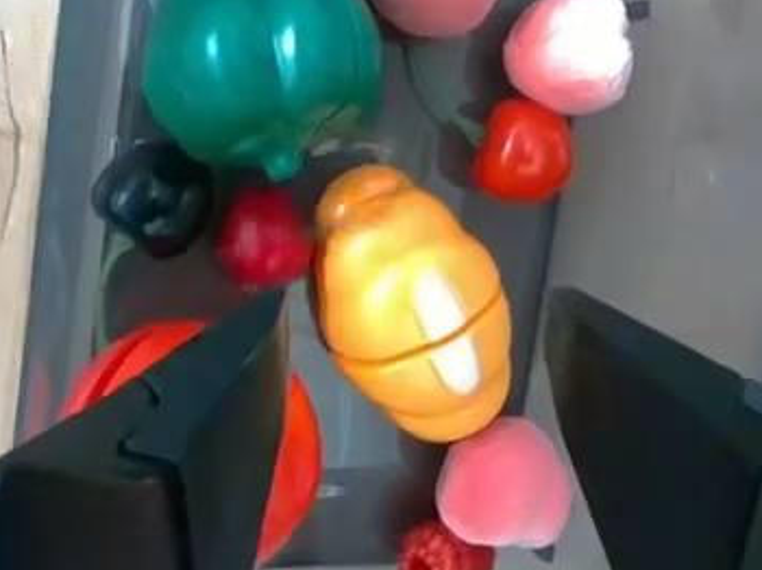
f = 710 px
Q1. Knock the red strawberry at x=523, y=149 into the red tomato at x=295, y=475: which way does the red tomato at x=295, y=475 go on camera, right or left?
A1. Left.

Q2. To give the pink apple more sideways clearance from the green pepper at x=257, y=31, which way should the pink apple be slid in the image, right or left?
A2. Right.

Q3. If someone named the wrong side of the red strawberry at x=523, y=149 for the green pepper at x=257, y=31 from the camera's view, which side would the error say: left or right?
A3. Right.

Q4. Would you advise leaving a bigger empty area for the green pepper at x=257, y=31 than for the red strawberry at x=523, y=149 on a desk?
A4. Yes.

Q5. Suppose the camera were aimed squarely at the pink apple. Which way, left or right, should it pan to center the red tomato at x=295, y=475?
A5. Left.

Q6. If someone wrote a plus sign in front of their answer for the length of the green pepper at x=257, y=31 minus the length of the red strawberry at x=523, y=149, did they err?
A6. No.

